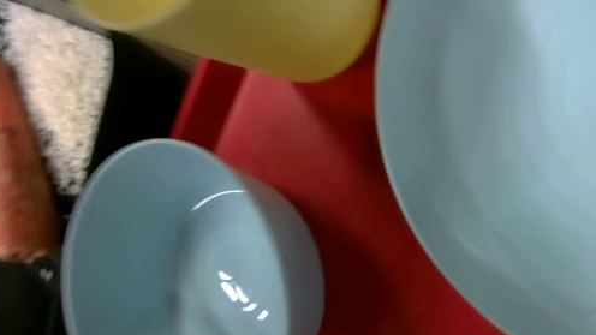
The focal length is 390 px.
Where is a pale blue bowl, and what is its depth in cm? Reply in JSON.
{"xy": [192, 268], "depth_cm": 20.2}
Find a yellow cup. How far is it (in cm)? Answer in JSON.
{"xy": [298, 40], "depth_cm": 11.7}
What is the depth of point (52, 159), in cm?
25.0
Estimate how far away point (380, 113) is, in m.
0.13
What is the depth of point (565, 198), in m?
0.13
